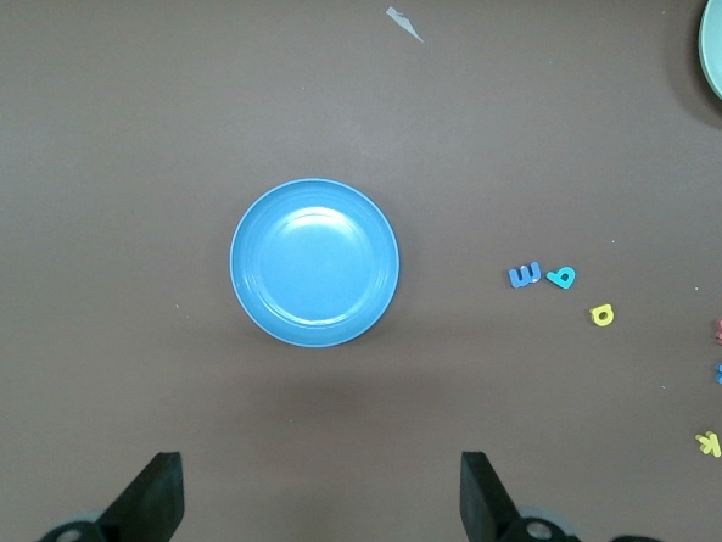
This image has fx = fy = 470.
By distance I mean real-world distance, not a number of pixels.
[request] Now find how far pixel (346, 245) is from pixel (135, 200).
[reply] roughly 10.2 in
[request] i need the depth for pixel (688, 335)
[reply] roughly 23.1 in
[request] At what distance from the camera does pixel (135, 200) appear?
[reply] roughly 22.2 in
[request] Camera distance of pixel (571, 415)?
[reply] roughly 23.4 in
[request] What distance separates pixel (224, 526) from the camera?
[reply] roughly 23.9 in
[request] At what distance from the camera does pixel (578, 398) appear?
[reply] roughly 23.3 in
